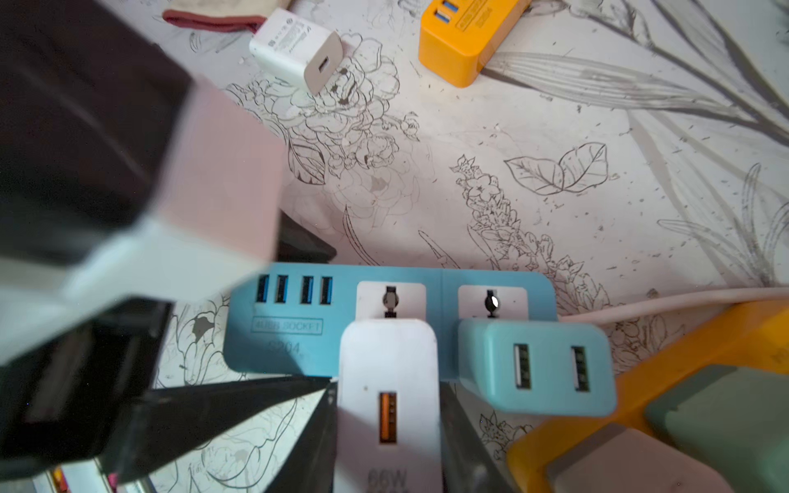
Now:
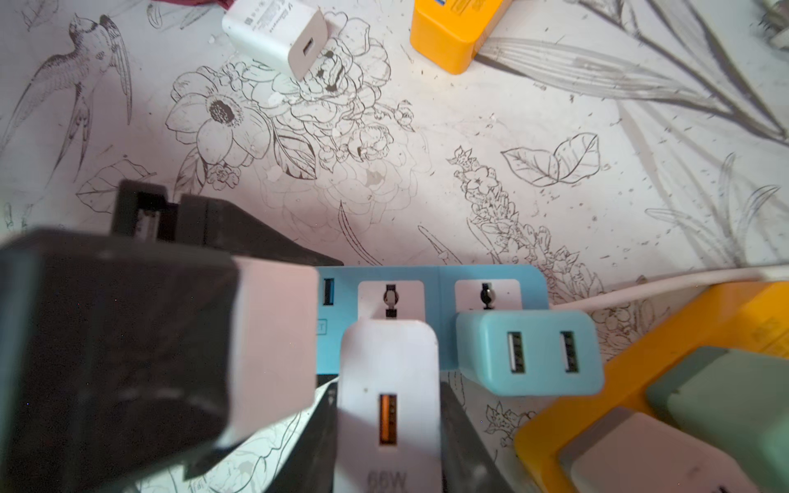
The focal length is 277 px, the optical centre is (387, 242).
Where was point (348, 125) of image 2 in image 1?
[357, 135]
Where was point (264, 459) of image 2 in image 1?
[258, 448]
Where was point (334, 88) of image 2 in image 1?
[346, 101]
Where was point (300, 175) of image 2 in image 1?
[310, 181]
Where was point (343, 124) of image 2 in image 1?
[352, 134]
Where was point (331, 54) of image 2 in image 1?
[345, 71]
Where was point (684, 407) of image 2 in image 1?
[682, 425]
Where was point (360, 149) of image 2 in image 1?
[367, 157]
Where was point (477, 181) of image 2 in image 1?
[479, 189]
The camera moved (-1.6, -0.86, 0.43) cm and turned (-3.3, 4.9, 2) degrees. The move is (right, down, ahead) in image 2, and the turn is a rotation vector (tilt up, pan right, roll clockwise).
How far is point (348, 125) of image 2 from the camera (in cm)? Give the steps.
Match in image 1: (357, 135)
Lens distortion: small
With the camera's turn undone = (357, 135) rotated by (3.3, -4.9, -2) degrees = (328, 116)
Shift in x = 328 - 348 = -20 px
Pixels from centre = 328 - 387 = -59 px
Depth = (focal length · move right - pixels from centre · move ahead) / shift = (277 · (-1.6) - (-59) · 0.43) / (-20) = (-443.2 - (-25.37)) / (-20) = -417.83 / (-20) = 20.9 cm
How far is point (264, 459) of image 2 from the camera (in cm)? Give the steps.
Match in image 1: (258, 448)
Lens distortion: small, but non-square pixels can throw off triangulation
Depth ≈ 16.2 cm
